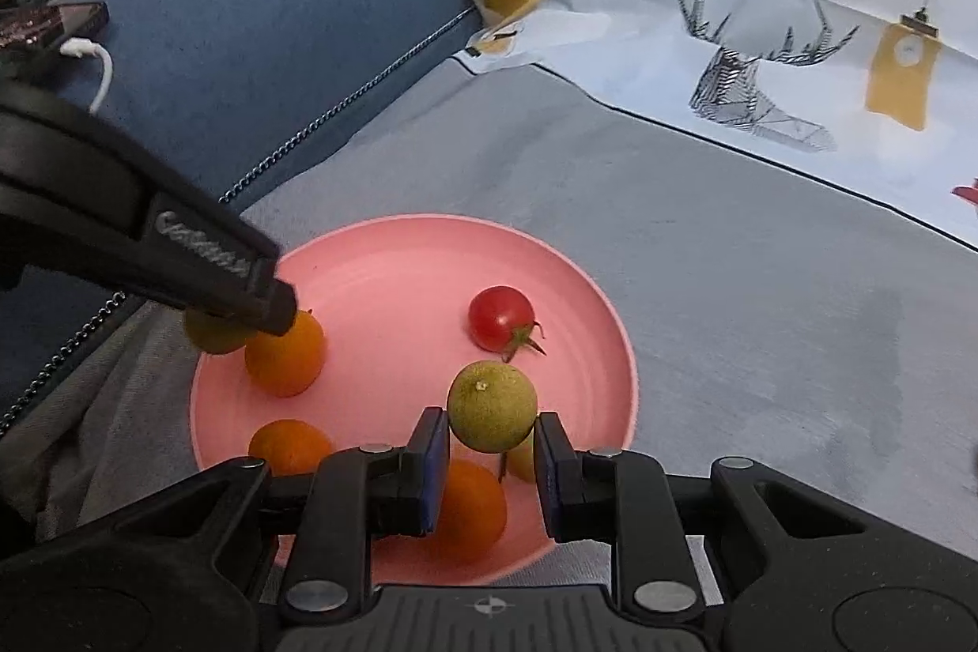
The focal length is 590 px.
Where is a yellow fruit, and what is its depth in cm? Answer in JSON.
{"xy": [491, 404], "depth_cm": 12.9}
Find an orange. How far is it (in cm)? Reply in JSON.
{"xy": [285, 364], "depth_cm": 24.6}
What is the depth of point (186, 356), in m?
0.26
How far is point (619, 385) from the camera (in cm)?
24.4
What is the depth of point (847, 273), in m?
0.31
